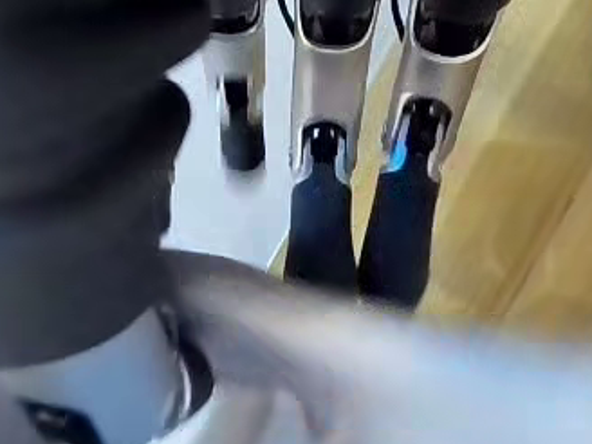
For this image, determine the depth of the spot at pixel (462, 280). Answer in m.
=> About 0.145 m from the camera.
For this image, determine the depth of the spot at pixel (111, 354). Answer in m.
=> About 0.062 m from the camera.
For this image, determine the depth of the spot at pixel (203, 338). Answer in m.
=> About 0.070 m from the camera.
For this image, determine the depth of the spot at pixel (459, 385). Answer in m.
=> About 0.081 m from the camera.
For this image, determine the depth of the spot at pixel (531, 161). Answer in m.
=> About 0.136 m from the camera.
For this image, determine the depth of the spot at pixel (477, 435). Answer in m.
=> About 0.070 m from the camera.
